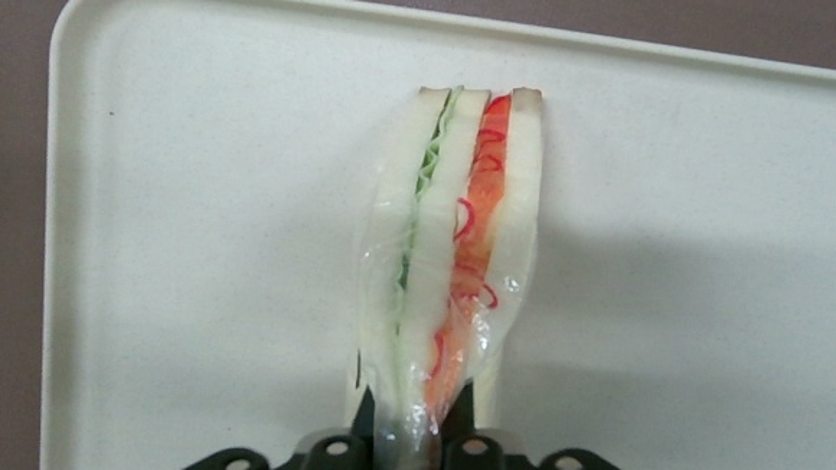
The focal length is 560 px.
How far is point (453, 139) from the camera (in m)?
0.183
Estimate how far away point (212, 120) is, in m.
0.214
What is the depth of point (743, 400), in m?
0.225
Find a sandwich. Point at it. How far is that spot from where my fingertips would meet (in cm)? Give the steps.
Where the fingertips would meet: pixel (423, 404), depth ≈ 16.3 cm
Sandwich: pixel (448, 250), depth ≈ 15.2 cm
Forward = object depth − fingertip depth = 15.2 − 16.3 = -1.1 cm
Right of the fingertips ≈ 0.8 cm
Down from the fingertips ≈ -4.6 cm
Straight-line distance = √(forward² + right² + down²) = √((-1.1)² + 0.8² + (-4.6)²) = 4.8 cm
